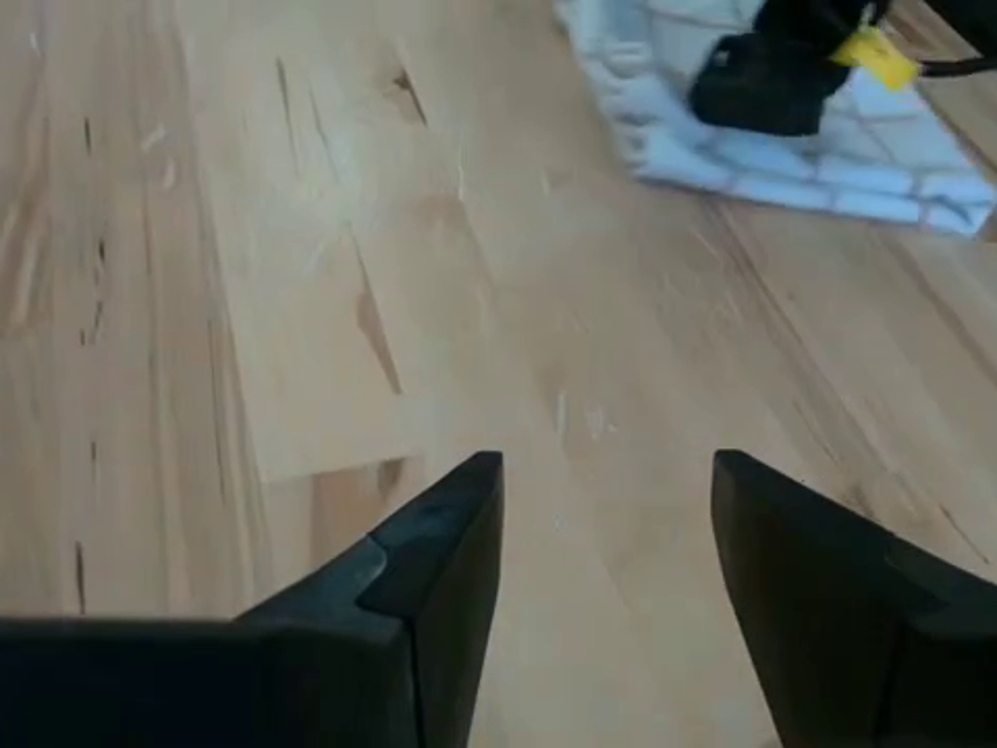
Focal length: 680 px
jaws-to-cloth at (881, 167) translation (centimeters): right by 16.8, up by 3.4 and forward by 28.6
